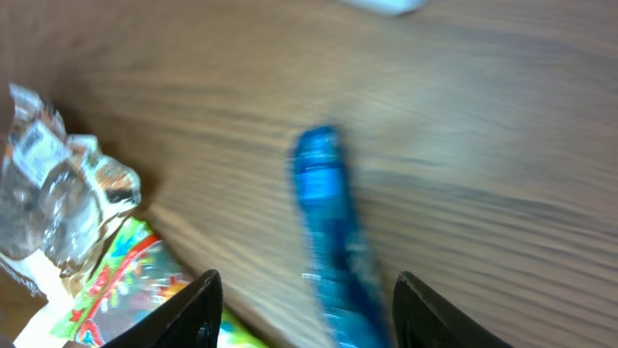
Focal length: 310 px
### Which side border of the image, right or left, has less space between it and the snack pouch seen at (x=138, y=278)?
left

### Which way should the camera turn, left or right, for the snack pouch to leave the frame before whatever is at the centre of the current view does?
right

